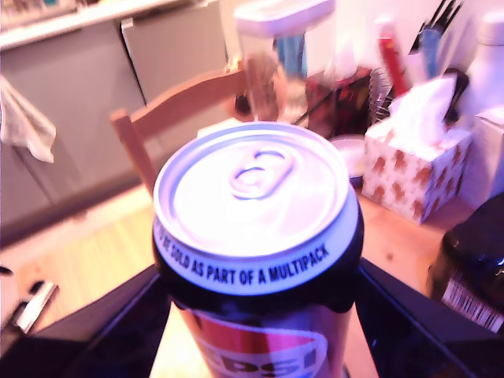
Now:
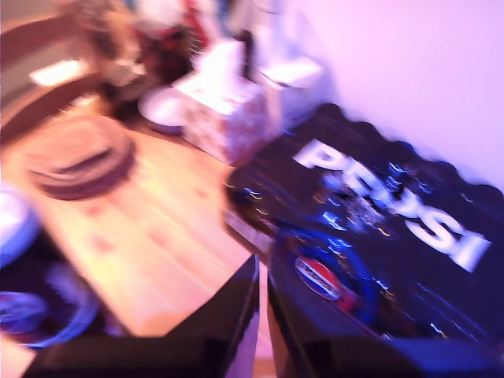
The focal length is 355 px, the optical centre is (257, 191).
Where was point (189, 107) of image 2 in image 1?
[378, 153]
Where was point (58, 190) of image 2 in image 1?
hidden
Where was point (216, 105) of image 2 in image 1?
[414, 151]
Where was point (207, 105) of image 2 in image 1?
[403, 150]
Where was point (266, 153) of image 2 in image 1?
[499, 207]
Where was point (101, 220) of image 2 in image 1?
hidden
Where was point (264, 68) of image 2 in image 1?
[476, 112]
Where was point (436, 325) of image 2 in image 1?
out of view
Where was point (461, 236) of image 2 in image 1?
out of view
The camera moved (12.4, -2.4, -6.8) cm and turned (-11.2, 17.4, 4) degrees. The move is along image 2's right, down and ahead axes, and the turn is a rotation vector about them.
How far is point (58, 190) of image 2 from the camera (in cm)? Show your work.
Same point in image 1: hidden, so can't triangulate
Estimated depth: about 60.3 cm
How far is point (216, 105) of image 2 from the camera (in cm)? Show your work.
Same point in image 1: (414, 151)
Lens distortion: small
Without the rotation = (414, 151) rotated by (11.2, -17.4, -4) degrees = (296, 77)
Parallax in x = 296 - 216 = 80 px
Pixels from centre = 296 - 257 = 39 px
Depth = (focal length * move right - pixels from centre * move ahead) / parallax = (355 * 12.4 - 39 * (-6.8)) / 80 = (4402 - (-265.2)) / 80 = 4667.2 / 80 = 58.3 cm
